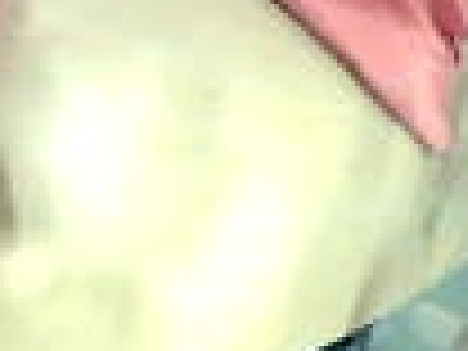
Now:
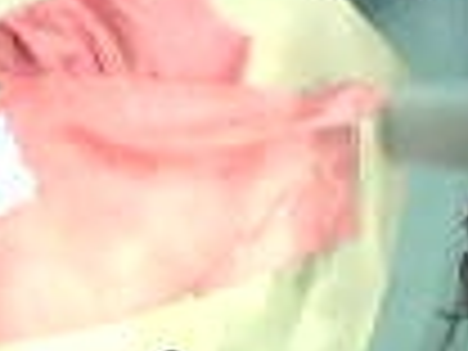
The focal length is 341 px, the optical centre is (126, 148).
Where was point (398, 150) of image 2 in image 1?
out of view
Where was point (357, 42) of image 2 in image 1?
out of view
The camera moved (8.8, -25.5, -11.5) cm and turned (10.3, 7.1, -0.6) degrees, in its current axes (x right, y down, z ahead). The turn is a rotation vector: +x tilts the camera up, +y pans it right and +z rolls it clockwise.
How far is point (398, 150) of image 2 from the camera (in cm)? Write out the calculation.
Same point in image 1: out of view, so can't triangulate
Depth by eye ≈ 55.4 cm
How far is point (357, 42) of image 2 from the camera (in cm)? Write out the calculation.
Same point in image 1: out of view, so can't triangulate
Depth by eye ≈ 49.1 cm
